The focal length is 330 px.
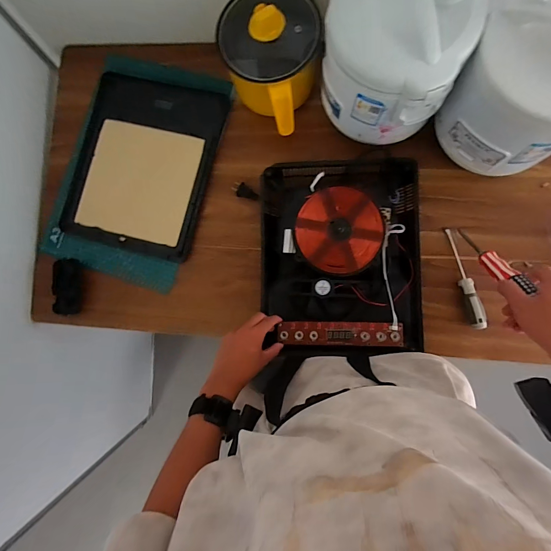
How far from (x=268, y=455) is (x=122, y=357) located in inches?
45.05

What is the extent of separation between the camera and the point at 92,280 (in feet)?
2.153

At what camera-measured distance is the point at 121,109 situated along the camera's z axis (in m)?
0.678

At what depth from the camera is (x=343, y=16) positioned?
0.452 m

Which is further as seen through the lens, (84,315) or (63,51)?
(63,51)

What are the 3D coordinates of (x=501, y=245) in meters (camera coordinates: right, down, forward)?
(0.412, -0.055, 0.607)

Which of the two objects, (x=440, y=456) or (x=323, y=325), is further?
(x=323, y=325)

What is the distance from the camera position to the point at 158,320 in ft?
2.185

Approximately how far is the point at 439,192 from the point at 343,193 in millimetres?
177

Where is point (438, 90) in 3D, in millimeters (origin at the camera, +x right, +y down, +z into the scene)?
(218, -248, 446)

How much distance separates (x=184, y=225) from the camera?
0.653 meters

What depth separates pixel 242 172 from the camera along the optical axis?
651 millimetres

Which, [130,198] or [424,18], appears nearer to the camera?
[424,18]

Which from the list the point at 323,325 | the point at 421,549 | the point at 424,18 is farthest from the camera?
the point at 323,325

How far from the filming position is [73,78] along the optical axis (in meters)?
0.736

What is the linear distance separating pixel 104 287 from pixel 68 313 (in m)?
0.084

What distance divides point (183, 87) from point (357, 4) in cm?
38.9

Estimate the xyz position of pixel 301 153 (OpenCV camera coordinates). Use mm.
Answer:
(52, -242, 662)

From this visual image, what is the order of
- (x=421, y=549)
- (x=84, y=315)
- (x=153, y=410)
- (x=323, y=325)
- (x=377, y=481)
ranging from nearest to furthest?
(x=421, y=549) < (x=377, y=481) < (x=323, y=325) < (x=84, y=315) < (x=153, y=410)

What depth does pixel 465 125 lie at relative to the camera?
51.4 cm

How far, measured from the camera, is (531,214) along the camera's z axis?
0.604m

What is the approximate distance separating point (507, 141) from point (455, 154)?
0.095m

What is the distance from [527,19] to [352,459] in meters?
0.549
